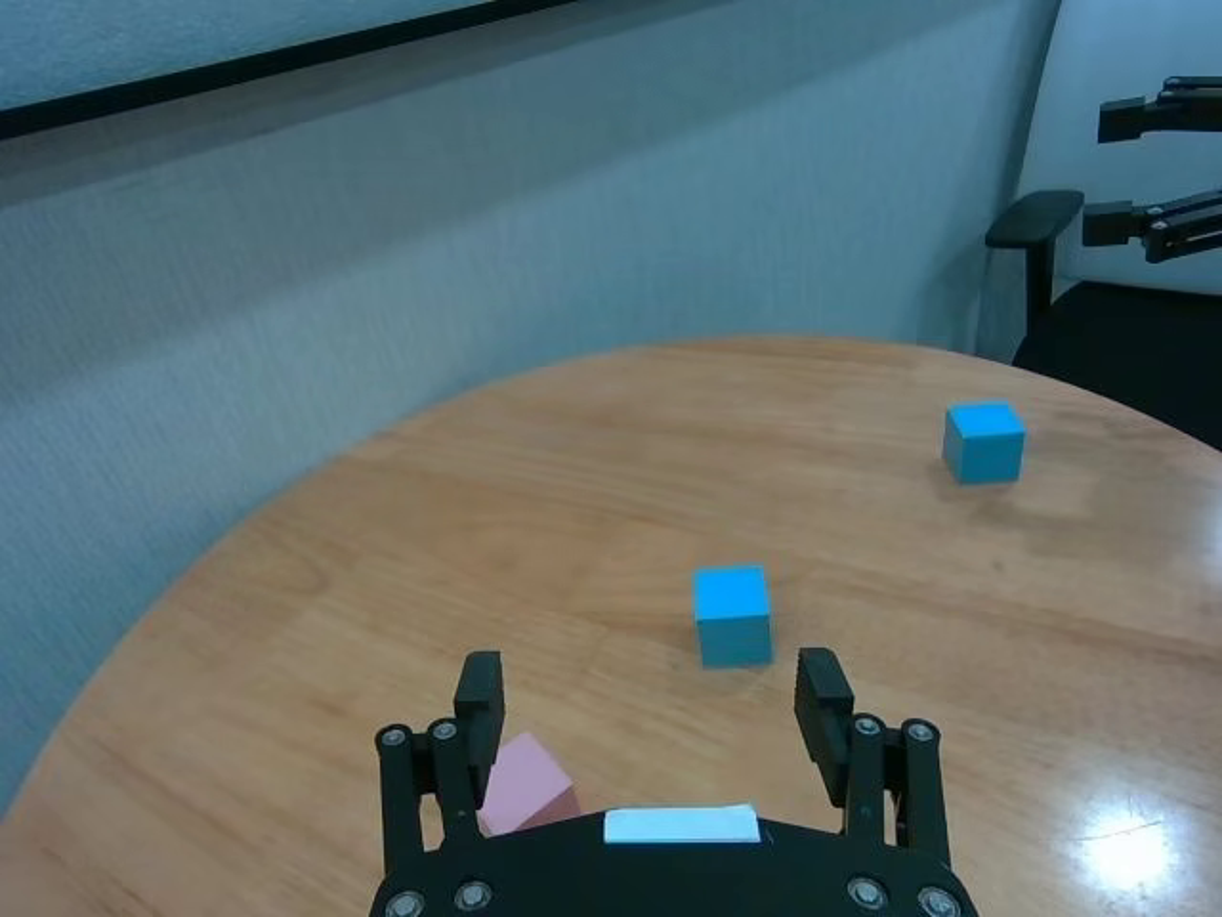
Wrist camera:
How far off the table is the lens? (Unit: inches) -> 10.1 inches
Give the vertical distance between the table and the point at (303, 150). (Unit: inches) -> 7.6 inches
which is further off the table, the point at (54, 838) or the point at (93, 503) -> the point at (93, 503)
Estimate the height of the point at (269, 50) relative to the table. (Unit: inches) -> 9.8 inches
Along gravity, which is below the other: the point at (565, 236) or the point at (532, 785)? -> the point at (532, 785)
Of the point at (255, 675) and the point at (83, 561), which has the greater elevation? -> the point at (83, 561)
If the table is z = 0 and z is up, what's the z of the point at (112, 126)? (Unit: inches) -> 9.1 inches
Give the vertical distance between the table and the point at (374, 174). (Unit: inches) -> 6.6 inches
